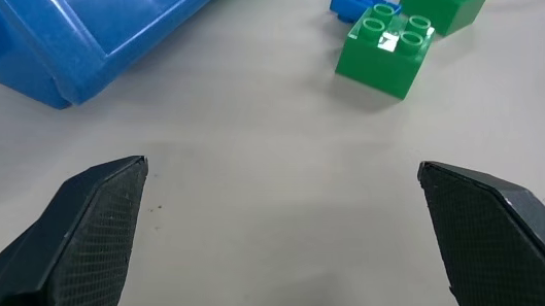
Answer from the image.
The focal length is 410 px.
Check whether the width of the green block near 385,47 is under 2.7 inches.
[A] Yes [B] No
[A]
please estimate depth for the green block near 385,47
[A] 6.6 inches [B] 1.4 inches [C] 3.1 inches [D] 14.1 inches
[A]
